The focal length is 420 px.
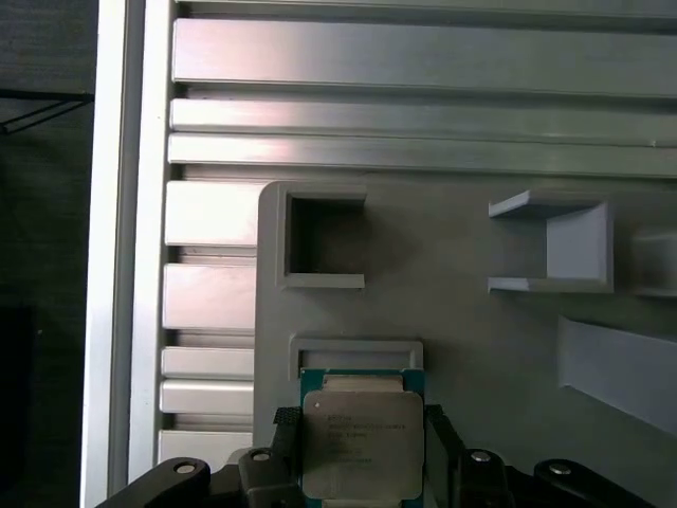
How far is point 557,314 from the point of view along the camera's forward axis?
0.195 meters

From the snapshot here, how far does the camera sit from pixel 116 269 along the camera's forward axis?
0.201 m

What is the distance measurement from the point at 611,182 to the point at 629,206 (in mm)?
15

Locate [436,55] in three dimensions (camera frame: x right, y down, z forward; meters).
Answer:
(0.049, -0.099, 0.204)

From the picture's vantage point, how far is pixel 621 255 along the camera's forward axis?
0.196 m

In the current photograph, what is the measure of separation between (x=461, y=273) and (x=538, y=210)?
4.4 centimetres

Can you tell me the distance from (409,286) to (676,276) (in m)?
0.111

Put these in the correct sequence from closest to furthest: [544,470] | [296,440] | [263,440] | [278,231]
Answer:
[544,470] → [296,440] → [278,231] → [263,440]

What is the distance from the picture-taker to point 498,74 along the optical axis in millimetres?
204

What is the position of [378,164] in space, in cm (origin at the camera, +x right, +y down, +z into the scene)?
(2.0, -4.5, 20.3)

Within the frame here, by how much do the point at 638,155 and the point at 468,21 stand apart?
106mm

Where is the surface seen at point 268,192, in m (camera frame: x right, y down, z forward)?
(-0.032, -0.031, 0.196)

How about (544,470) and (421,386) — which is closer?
(544,470)

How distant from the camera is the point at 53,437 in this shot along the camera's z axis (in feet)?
3.381

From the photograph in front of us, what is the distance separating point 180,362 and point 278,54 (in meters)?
0.156

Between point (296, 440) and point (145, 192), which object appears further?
point (145, 192)

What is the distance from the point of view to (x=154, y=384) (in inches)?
7.86

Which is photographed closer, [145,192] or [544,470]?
[544,470]

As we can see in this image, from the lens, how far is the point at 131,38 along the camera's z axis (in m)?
0.205

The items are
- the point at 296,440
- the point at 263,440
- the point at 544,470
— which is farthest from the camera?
the point at 263,440

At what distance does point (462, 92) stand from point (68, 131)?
46.16 inches

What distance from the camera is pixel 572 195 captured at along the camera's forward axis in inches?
6.20

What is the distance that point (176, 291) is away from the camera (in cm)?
20.1
